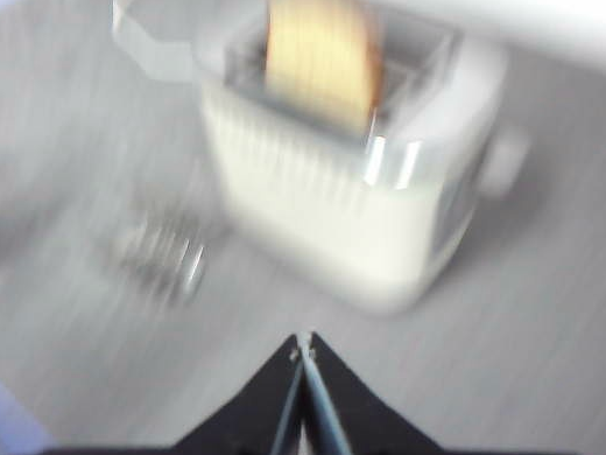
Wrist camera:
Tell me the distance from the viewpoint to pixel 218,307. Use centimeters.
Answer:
Its depth is about 51.3 cm.
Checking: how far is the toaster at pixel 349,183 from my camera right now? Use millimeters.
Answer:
Roughly 408 mm.
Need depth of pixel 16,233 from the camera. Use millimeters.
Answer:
Somewhere near 601 mm.
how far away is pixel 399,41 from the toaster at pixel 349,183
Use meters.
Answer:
It's about 0.126 m.
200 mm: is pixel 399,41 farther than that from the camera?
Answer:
Yes.
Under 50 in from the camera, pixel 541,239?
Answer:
Yes.
